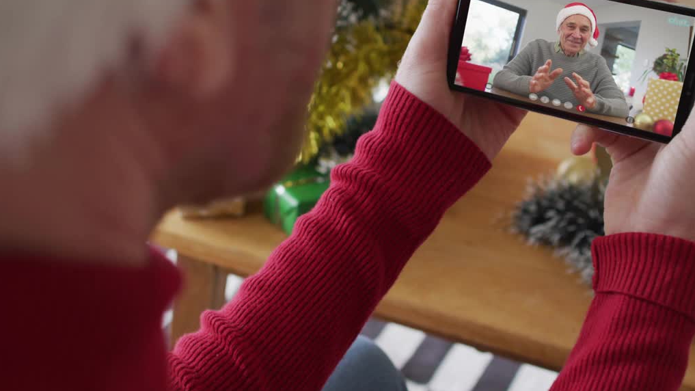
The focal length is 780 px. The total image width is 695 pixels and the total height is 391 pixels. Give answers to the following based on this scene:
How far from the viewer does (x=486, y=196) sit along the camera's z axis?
0.98 metres

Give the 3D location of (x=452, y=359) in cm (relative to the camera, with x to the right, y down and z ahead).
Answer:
(17, 27, 128)

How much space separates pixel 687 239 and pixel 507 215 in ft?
1.11

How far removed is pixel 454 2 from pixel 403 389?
384 millimetres

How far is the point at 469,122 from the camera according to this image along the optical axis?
0.70 m

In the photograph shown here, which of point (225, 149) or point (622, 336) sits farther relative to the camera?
point (622, 336)

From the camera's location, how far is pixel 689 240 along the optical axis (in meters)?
0.61

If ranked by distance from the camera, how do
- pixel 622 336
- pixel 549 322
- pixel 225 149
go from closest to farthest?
pixel 225 149, pixel 622 336, pixel 549 322

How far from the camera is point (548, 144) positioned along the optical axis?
3.58 feet

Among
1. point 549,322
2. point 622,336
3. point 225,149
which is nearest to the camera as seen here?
point 225,149

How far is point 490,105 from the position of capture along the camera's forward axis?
0.70 meters

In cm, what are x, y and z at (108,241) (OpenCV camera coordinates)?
(-9, 2, 28)

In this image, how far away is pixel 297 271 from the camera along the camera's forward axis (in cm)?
62

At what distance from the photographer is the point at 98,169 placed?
0.26m

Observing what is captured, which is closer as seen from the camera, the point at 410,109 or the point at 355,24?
the point at 410,109

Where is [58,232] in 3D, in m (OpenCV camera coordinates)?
(-0.10, 0.01, 0.27)

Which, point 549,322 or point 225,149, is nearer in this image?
point 225,149

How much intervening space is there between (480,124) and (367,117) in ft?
1.12

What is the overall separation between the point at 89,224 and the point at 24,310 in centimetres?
4

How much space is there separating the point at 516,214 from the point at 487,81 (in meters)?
0.29

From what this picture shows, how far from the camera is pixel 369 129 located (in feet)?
3.32

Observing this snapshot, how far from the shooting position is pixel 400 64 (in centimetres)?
71

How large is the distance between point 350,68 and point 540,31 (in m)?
0.29
